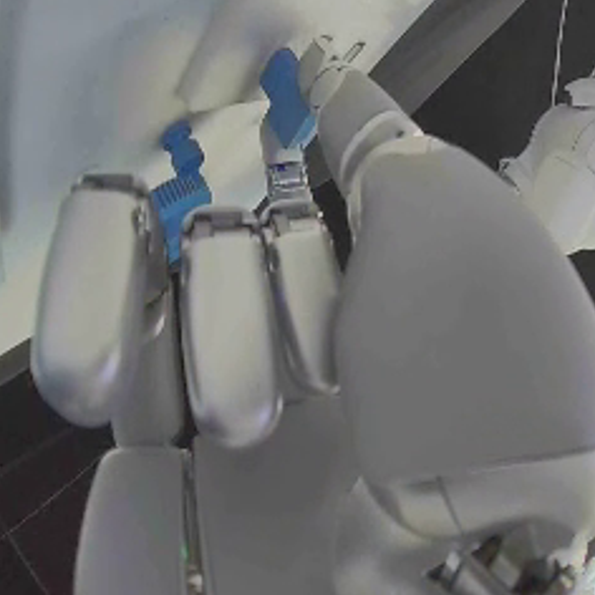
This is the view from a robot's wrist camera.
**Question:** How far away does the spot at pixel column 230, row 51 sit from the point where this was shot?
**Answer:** Around 0.102 metres.

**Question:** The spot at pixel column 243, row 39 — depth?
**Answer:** Around 0.101 metres.

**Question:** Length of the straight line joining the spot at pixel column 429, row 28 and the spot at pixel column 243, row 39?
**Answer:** Around 0.219 metres.

